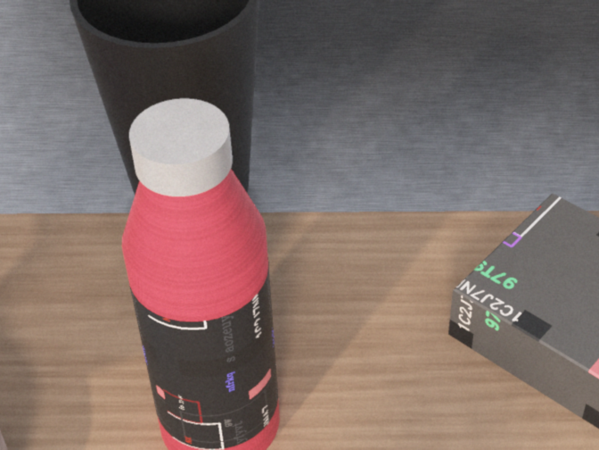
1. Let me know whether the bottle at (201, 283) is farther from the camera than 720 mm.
no
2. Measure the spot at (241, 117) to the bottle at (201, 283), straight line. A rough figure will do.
146 mm
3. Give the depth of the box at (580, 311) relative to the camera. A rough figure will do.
440 mm
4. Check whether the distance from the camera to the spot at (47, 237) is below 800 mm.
yes
